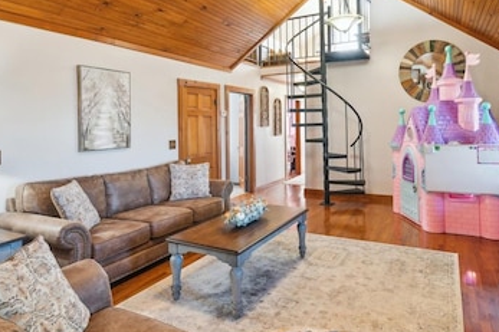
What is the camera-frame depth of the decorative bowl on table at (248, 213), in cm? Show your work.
Opposite edges: (224, 223), (266, 203)
Actual size parallel to the image plane ≈ 38.9 cm
Size in the image = √((266 − 224)² + (223 − 203)²) = 47 px
Focal length ≈ 350 px
Depth = focal length × actual size / size in the image = 350 × 38.9 / 47 = 289.7 cm
